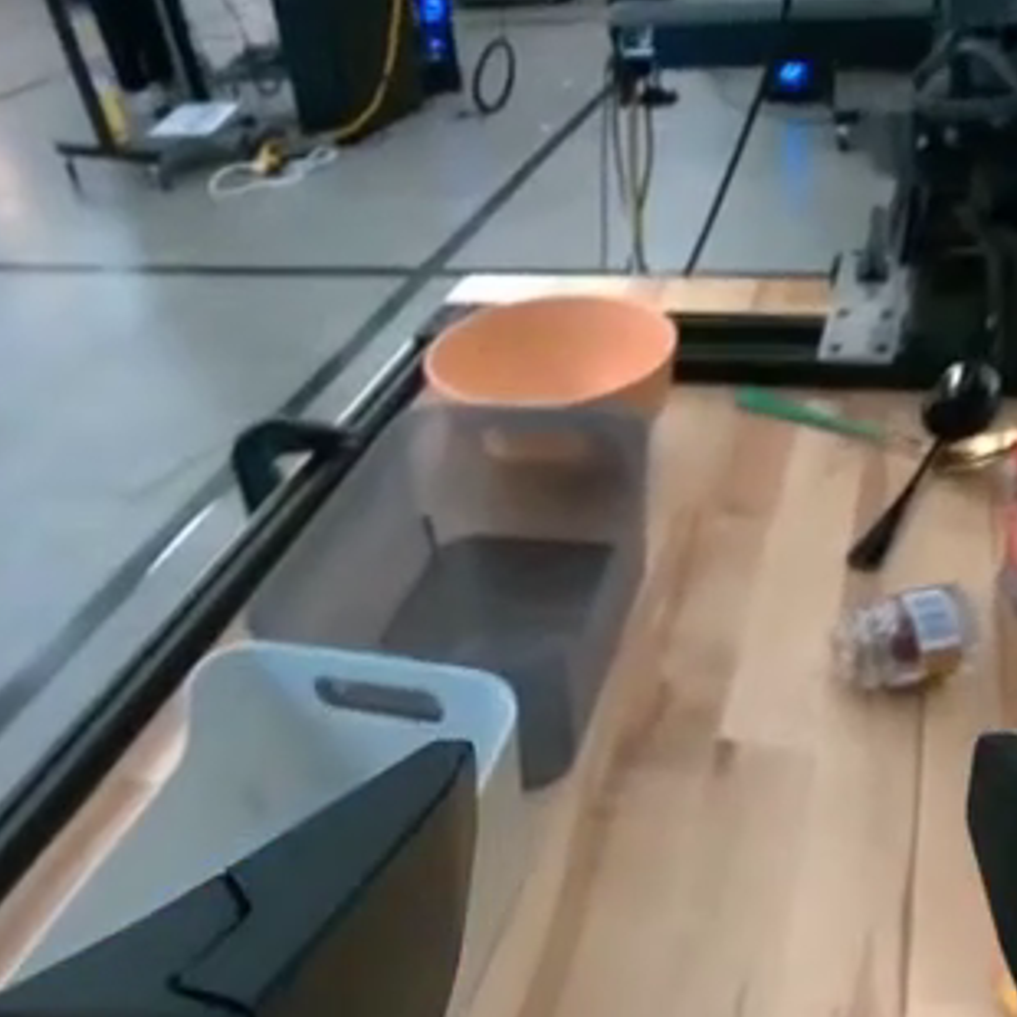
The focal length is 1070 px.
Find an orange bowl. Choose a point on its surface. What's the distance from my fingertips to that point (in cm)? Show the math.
Where the fingertips would meet: at (731, 780), depth ≈ 11.0 cm
Orange bowl: at (552, 352), depth ≈ 69.7 cm
Forward = object depth − fingertip depth = 69.7 − 11.0 = 58.7 cm
Right of the fingertips ≈ -6.3 cm
Down from the fingertips ≈ -17.7 cm
Straight-line distance = √(forward² + right² + down²) = √(58.7² + (-6.3)² + (-17.7)²) = 61.6 cm
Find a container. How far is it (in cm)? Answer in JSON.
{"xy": [306, 713], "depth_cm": 42.7}
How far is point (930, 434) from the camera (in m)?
0.655
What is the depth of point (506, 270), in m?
3.331
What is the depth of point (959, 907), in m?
0.395
